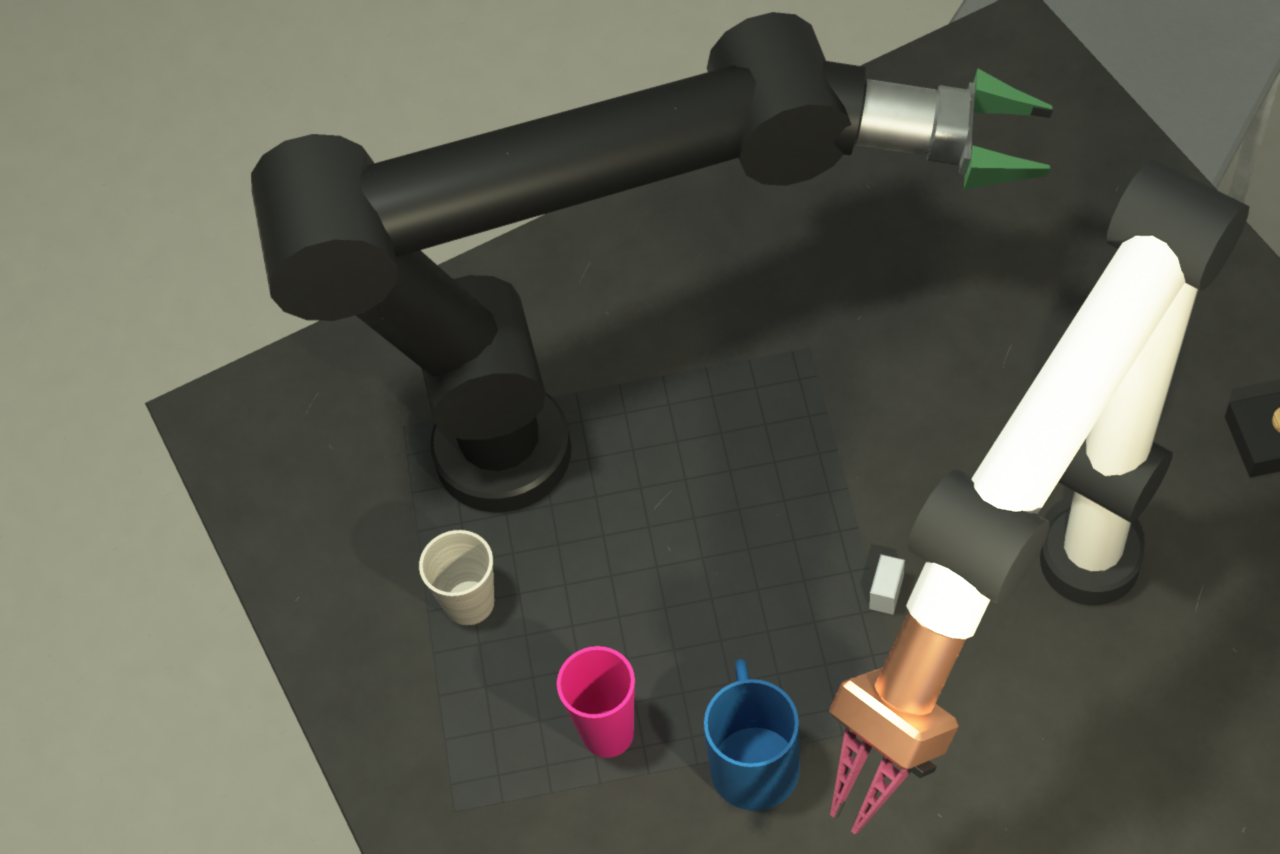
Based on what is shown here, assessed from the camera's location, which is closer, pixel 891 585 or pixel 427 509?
pixel 891 585

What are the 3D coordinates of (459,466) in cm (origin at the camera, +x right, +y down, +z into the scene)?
(-17.4, 3.8, 192.1)

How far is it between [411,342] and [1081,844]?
719 millimetres

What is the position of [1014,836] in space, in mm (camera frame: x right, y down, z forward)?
(323, 353, 1720)

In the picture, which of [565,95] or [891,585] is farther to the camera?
[565,95]

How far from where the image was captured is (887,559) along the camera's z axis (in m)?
1.830

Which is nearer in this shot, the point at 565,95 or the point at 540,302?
the point at 540,302

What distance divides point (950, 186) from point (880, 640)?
0.534m

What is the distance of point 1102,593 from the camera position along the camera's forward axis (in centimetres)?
180.4

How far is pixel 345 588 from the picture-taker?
1.901 metres

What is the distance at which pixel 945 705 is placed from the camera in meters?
1.789

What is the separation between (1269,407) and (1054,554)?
0.871ft

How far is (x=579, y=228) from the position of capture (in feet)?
6.914

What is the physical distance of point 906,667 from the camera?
1.451 meters

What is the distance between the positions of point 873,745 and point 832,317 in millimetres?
653

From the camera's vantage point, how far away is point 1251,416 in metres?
1.885

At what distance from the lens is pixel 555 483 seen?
1932 mm
